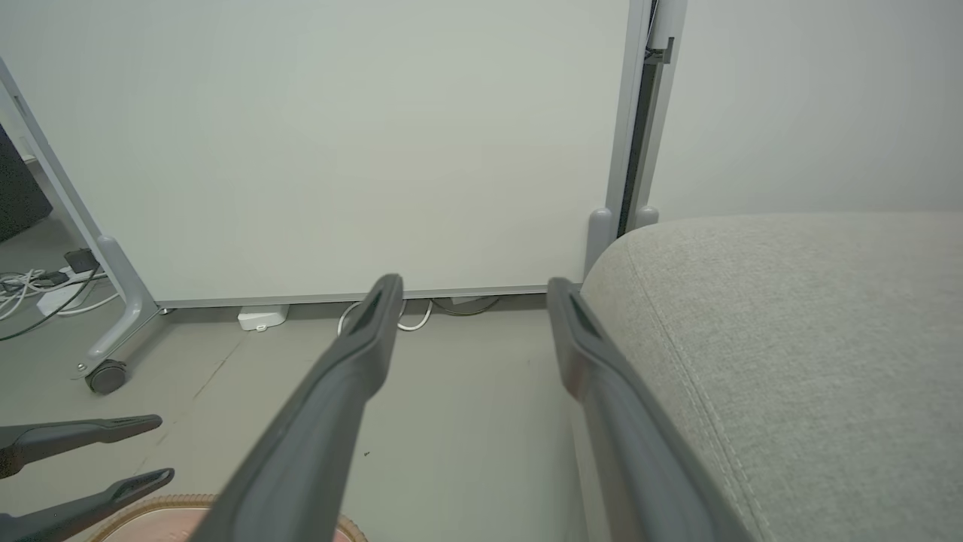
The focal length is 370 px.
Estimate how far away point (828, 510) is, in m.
0.146
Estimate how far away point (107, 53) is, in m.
0.521
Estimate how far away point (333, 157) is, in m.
0.607
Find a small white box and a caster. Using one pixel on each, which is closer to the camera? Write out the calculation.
Small white box: at (256, 317), depth ≈ 80.0 cm
Caster: at (105, 379), depth ≈ 66.6 cm
Depths: 66.6 < 80.0
Answer: caster
